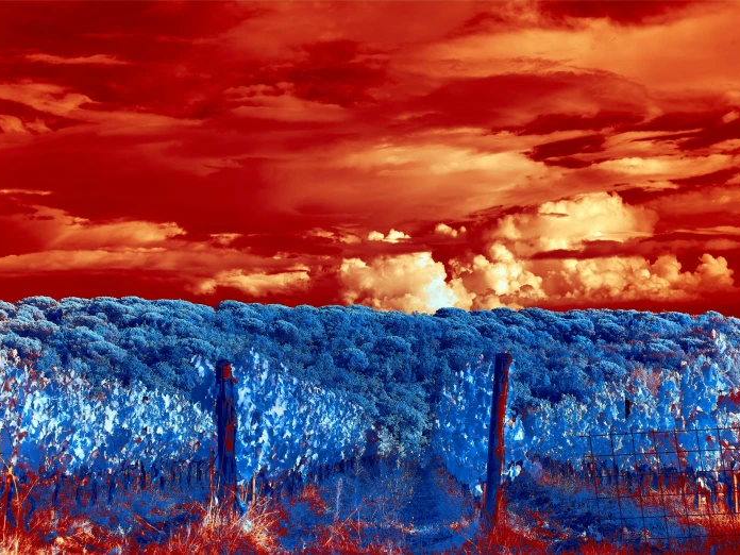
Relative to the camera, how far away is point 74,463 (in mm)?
17004

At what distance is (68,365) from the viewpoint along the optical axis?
25.6 metres

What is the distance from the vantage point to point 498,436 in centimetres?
1422

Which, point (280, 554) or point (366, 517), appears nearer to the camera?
point (280, 554)

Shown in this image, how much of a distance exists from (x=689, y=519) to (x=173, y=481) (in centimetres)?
1076

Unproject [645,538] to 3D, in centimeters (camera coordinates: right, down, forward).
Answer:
(434, 411, 1255)

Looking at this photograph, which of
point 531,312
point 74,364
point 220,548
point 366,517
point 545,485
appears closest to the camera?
point 220,548

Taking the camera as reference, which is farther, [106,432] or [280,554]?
[106,432]

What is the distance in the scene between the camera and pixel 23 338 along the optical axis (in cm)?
2859

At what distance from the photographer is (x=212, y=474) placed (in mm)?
16252

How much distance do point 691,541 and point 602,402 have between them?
7.52m

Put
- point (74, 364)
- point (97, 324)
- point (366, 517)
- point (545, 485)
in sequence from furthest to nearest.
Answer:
1. point (97, 324)
2. point (74, 364)
3. point (545, 485)
4. point (366, 517)

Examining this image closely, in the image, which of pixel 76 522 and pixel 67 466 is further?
pixel 67 466

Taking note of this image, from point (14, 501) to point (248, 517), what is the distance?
4763 millimetres

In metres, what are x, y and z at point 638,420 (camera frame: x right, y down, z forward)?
(6.56, 3.50, 19.50)

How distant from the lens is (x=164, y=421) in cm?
1899

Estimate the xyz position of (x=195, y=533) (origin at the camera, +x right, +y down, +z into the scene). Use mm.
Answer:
(-2746, 4016, 12525)

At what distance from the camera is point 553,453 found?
62.5ft

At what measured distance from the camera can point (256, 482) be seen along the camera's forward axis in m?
17.6

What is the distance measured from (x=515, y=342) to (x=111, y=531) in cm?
2327

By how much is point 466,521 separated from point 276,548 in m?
3.85

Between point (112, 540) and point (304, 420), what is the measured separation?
627 cm

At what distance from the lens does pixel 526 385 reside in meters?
24.6
